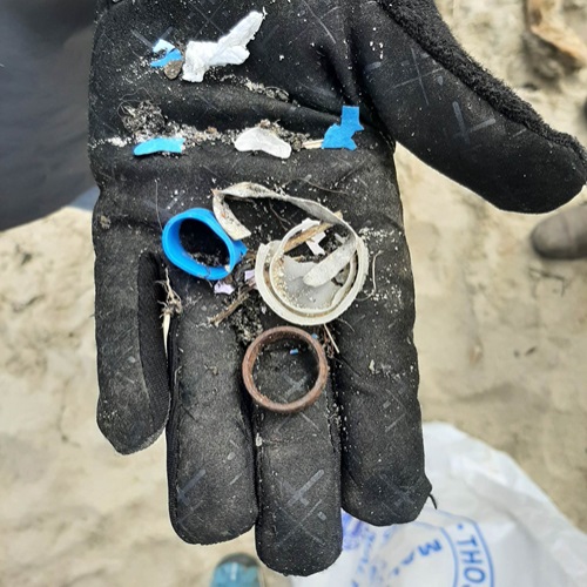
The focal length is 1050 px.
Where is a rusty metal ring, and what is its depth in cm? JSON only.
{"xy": [274, 338], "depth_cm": 32.0}
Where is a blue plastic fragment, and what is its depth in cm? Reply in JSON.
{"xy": [187, 258], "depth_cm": 32.3}
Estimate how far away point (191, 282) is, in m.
0.324
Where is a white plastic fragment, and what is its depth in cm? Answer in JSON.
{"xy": [297, 276], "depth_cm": 32.5}
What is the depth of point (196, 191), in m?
0.328
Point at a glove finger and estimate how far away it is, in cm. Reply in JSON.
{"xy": [382, 385], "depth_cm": 31.9}
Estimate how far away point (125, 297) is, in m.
0.323
